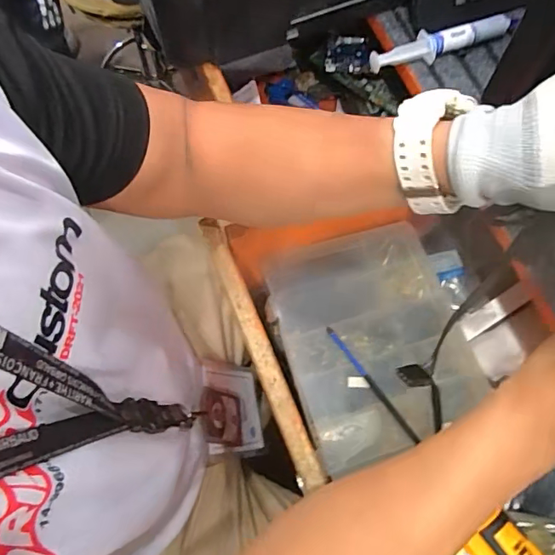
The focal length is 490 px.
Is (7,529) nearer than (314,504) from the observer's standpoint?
Yes

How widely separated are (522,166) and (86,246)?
25.6 centimetres

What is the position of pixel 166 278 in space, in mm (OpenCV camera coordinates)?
(-144, 2, 632)

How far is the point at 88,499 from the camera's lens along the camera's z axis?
0.296m

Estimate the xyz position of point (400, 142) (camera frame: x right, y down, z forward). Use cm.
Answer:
(7.3, -8.0, 29.1)

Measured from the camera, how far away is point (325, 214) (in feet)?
1.190

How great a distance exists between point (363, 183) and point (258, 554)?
24.7 centimetres

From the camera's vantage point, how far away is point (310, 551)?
303 mm

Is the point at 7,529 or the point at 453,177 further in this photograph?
the point at 453,177

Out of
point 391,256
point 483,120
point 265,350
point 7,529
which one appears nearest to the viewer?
point 7,529

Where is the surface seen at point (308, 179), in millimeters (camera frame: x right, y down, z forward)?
(22, -68, 341)

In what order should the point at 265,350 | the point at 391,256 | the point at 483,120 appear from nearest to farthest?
the point at 483,120 < the point at 265,350 < the point at 391,256

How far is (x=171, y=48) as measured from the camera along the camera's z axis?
0.487 m

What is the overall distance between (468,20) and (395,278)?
0.279 metres

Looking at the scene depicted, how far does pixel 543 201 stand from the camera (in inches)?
10.05

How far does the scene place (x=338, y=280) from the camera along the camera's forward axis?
527 millimetres

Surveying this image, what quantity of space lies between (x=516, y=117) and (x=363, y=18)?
343mm

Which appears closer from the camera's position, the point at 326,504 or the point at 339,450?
the point at 326,504

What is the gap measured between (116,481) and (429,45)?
492 millimetres

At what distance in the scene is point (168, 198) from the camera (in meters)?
0.391

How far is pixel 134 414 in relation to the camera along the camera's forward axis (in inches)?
14.52

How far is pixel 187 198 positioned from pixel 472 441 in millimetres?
270

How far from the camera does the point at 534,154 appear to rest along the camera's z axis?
0.242 m
